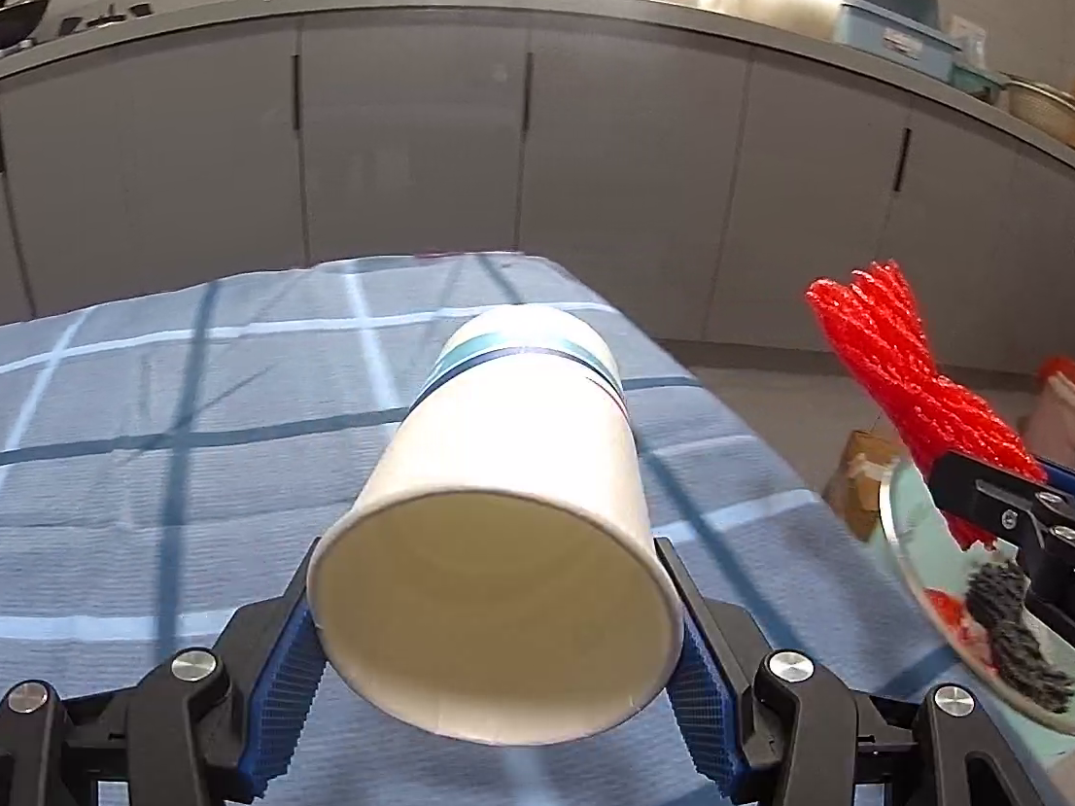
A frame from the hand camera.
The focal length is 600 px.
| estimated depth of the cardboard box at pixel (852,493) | 77.5 centimeters |
